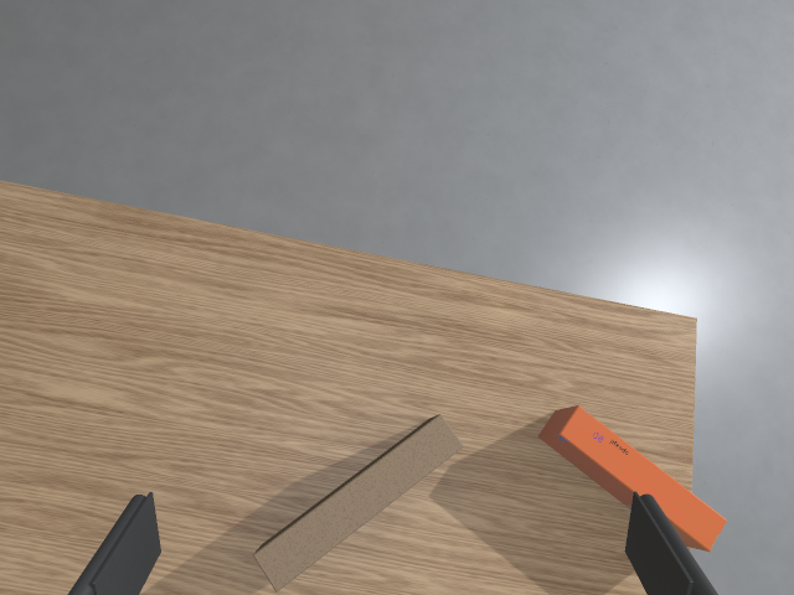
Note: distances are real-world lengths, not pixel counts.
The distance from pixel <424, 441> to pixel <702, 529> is 19 centimetres.
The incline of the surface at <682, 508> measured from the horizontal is 0 degrees.
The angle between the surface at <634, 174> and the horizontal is 0 degrees.
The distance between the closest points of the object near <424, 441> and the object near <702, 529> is 7 centimetres.
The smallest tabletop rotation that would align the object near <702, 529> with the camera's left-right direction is 38 degrees.
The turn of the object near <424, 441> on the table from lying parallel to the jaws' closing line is 36 degrees.
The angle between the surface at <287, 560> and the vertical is 90 degrees.
